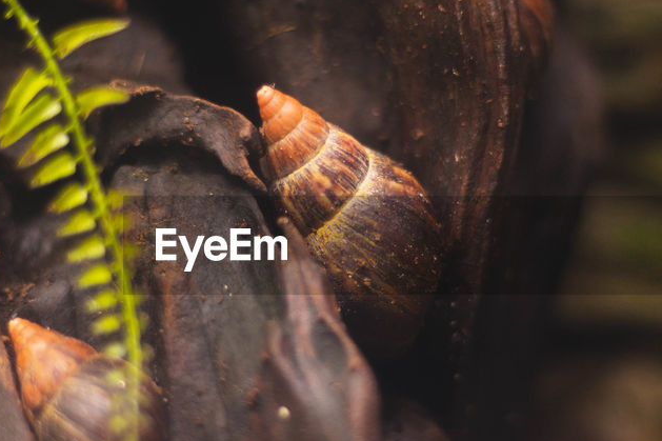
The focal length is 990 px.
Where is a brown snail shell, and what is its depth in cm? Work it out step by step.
Position in the image: (354, 221)
Edges: (267, 86), (418, 328)
Size in the image = √((418 − 267)² + (328 − 86)²) = 285 px
Physical size ≈ 7.0 cm
Distance from the camera = focal length × physical size ÷ size in the image = 990 × 7.0 ÷ 285 = 24.3 cm
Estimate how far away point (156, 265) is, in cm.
24.2
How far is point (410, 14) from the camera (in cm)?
27.0
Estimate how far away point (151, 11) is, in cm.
28.1
